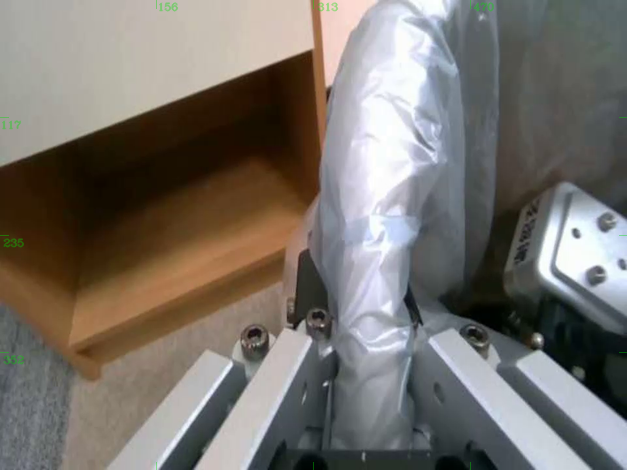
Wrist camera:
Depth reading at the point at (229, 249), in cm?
49.1
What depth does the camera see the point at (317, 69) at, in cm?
34.0
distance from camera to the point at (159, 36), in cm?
26.0
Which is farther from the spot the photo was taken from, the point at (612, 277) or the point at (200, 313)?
point at (200, 313)
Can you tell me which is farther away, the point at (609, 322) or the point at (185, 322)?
point at (185, 322)
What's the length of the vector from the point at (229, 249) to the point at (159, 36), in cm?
26.9
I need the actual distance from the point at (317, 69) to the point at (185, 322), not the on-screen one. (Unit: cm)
34.9
